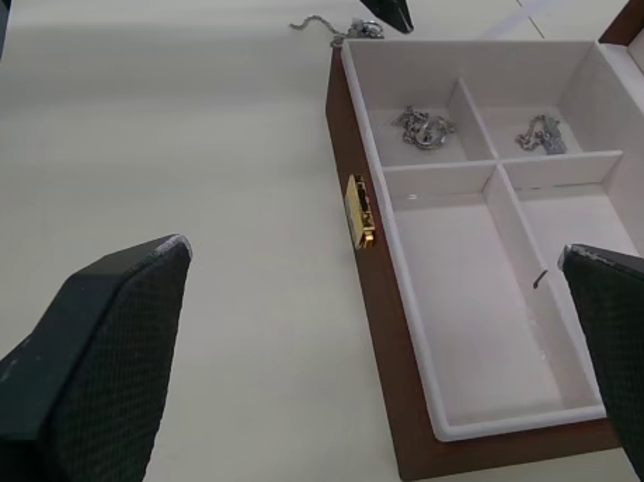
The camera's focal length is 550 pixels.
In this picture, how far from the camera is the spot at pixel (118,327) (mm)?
Its depth is about 71 mm.
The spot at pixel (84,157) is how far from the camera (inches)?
The depth is 12.3 in.
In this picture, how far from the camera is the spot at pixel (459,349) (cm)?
It's about 26.3 cm away.
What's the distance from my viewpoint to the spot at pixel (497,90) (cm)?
Close to 35.0 cm.
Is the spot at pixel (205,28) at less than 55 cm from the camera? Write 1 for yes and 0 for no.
1
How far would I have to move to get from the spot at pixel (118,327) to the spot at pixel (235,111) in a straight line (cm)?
It comes to 28.6 cm.
